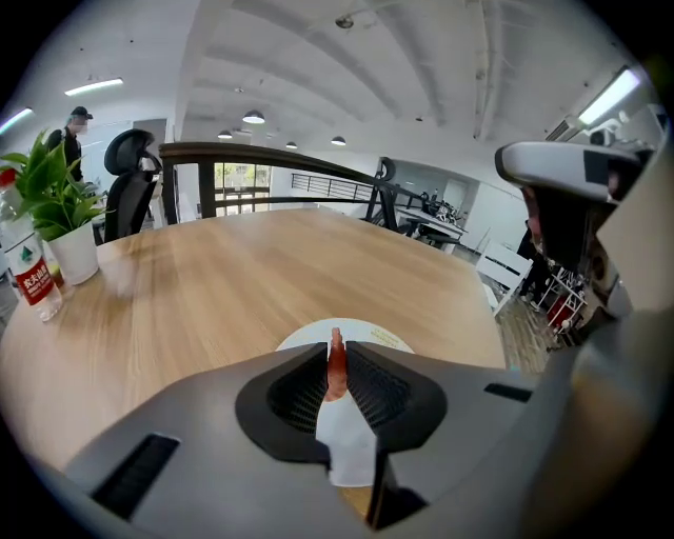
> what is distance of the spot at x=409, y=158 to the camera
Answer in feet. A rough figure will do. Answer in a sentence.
The distance from the camera to the spot at x=409, y=158 is 15ft.
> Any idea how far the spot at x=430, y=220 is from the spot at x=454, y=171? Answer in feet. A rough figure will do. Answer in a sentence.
The distance separating the spot at x=430, y=220 and the spot at x=454, y=171 is roughly 14ft.
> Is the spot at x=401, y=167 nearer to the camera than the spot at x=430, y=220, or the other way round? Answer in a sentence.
Measured from the camera, the closer of the spot at x=430, y=220 and the spot at x=401, y=167 is the spot at x=430, y=220.
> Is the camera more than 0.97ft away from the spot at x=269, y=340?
no
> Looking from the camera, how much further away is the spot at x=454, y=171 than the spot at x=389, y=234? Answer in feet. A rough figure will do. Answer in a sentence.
Behind the spot at x=389, y=234, at a greater camera distance, sits the spot at x=454, y=171, by 11ft.
